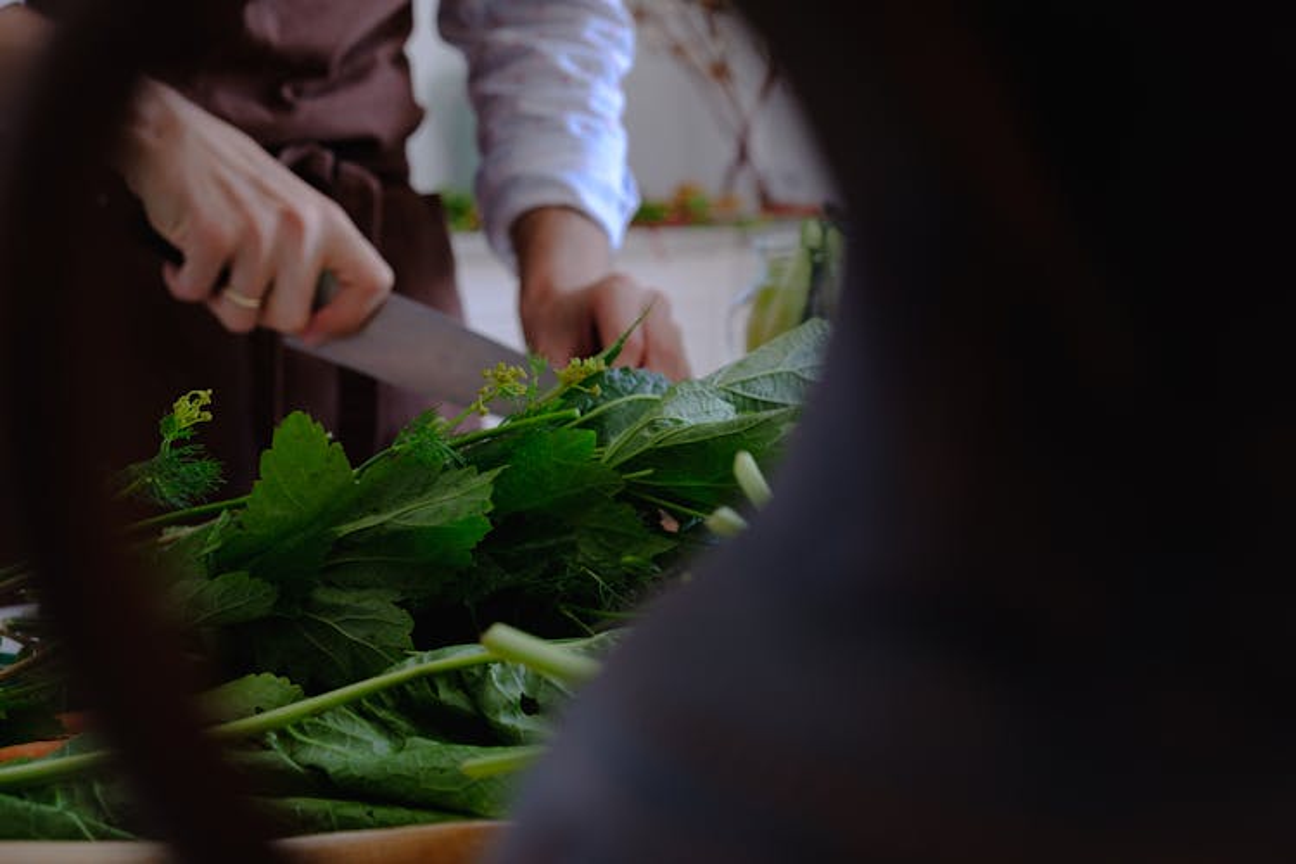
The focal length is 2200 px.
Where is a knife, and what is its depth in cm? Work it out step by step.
Position in the image: (403, 344)
Edge pixels: (144, 237), (545, 389)
Size in the image = √((545 - 144)² + (389 - 237)²) = 429 px
Physical size ≈ 24.5 cm
Distance from the camera = focal length × physical size / size in the image = 2200 × 24.5 / 429 = 125.6 cm
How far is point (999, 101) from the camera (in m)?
0.578
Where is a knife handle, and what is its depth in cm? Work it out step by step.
Position in the image: (223, 277)
Edge pixels: (142, 239), (336, 294)
Size in the image = √((336 - 142)² + (294 - 239)²) = 202 px
Physical size ≈ 12.6 cm
Distance from the camera = focal length × physical size / size in the image = 2200 × 12.6 / 202 = 137.2 cm
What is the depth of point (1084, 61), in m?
0.579
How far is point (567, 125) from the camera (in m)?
1.551
